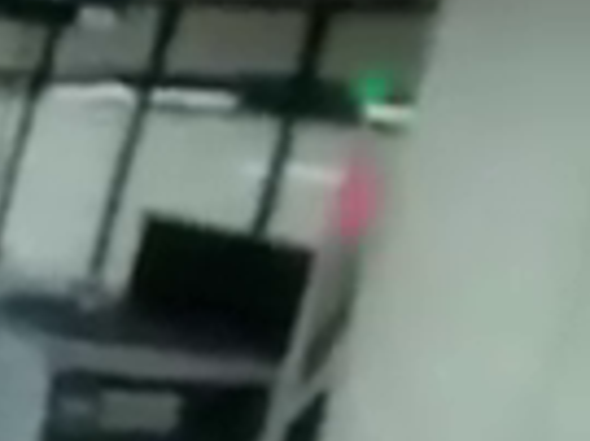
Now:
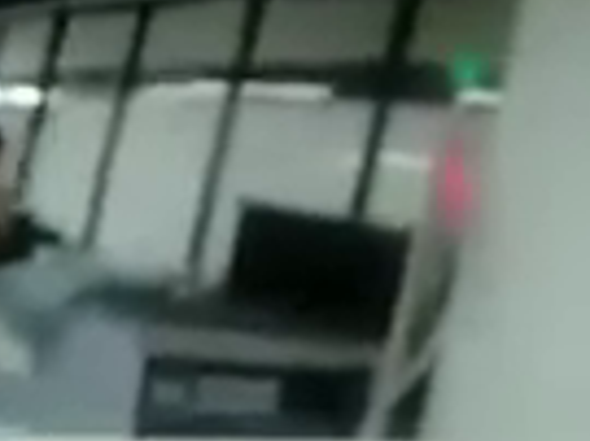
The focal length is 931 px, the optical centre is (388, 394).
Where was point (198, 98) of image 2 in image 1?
[107, 102]
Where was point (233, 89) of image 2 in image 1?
[142, 96]
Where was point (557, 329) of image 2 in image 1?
[451, 354]
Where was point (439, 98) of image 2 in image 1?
[345, 116]
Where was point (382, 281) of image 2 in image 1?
[282, 299]
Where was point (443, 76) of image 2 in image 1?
[349, 94]
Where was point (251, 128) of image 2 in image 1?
[158, 136]
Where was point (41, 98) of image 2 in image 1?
out of view
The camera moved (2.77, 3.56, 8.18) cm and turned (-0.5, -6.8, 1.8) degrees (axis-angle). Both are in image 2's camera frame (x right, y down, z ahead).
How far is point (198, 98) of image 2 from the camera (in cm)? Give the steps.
Match in image 1: (107, 102)
Lens distortion: too large to triangulate
Depth by eye ≈ 491.1 cm
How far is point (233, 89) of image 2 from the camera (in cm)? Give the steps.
Match in image 1: (142, 96)
Lens distortion: too large to triangulate
Depth by eye ≈ 476.4 cm
